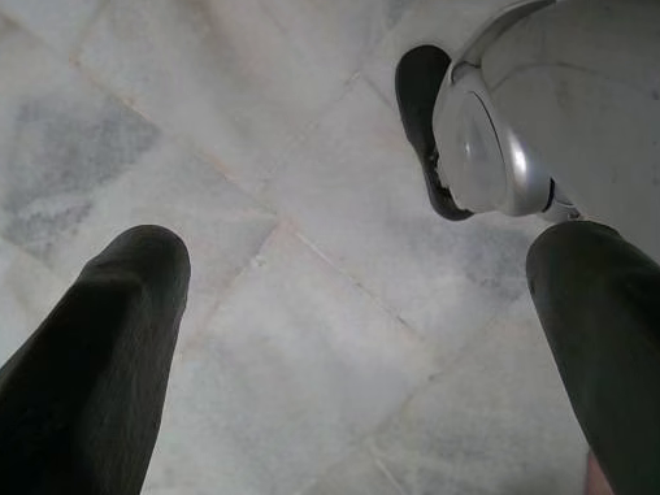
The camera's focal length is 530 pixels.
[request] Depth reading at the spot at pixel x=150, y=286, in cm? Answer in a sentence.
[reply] From the lens, the spot at pixel x=150, y=286 is about 8.0 centimeters away.
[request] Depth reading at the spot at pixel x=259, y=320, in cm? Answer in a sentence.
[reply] From the lens, the spot at pixel x=259, y=320 is about 64.9 centimeters away.
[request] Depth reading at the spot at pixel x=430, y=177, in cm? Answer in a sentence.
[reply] From the lens, the spot at pixel x=430, y=177 is about 57.1 centimeters away.
